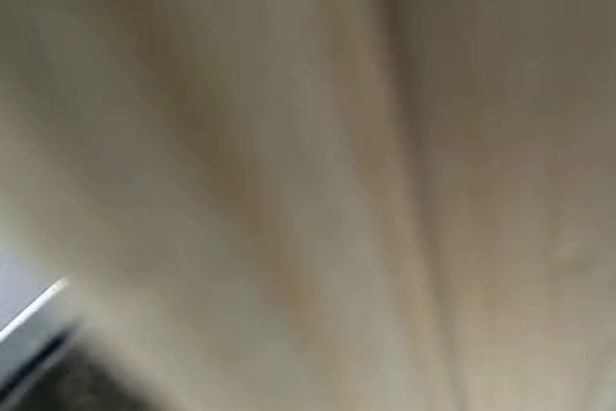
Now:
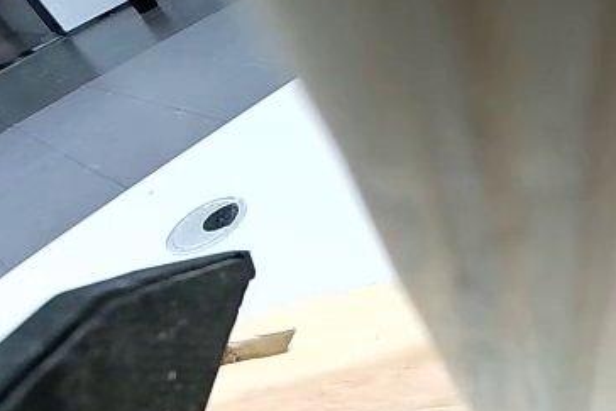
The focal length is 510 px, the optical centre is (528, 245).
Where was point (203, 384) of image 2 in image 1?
on the gripper
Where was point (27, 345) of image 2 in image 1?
on the gripper
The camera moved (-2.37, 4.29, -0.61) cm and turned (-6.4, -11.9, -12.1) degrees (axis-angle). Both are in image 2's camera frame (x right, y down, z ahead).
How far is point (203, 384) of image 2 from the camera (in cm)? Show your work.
Match in image 1: it moves with the camera, so can't triangulate
Depth: about 8.0 cm
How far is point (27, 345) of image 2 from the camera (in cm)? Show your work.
Match in image 1: it moves with the camera, so can't triangulate
Depth: about 5.5 cm
